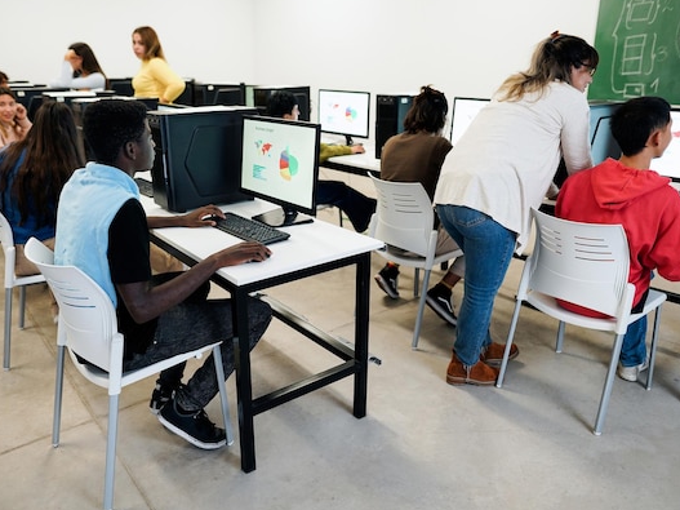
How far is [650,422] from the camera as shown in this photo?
2060 millimetres

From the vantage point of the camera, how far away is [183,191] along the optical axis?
89.0 inches

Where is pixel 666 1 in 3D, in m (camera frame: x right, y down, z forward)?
(2.30, -1.79, 4.03)

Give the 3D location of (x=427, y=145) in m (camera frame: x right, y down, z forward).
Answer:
(0.41, -0.52, 2.65)

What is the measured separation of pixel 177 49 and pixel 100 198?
6648 millimetres

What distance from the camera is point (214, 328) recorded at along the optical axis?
68.8 inches

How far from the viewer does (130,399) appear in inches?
86.0

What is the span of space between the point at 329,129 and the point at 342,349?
283 cm

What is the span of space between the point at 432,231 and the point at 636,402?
3.38 ft

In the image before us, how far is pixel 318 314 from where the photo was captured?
295cm

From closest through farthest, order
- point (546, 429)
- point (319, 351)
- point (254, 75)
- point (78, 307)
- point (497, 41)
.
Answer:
1. point (78, 307)
2. point (546, 429)
3. point (319, 351)
4. point (497, 41)
5. point (254, 75)

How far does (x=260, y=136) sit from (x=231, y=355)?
842 millimetres

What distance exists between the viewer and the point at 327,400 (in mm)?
2190

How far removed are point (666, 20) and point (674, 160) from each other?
2165 millimetres

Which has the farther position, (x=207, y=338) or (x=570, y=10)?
(x=570, y=10)

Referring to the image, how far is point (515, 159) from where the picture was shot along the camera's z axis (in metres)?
2.02

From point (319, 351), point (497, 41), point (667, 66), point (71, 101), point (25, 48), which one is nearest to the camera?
point (319, 351)

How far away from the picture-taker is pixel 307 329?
222cm

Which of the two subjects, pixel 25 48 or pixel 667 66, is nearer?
pixel 667 66

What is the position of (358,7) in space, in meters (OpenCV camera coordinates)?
(0.20, -2.82, 6.38)

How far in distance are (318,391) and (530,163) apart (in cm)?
119

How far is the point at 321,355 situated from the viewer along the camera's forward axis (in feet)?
8.30

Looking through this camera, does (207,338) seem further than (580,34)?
No
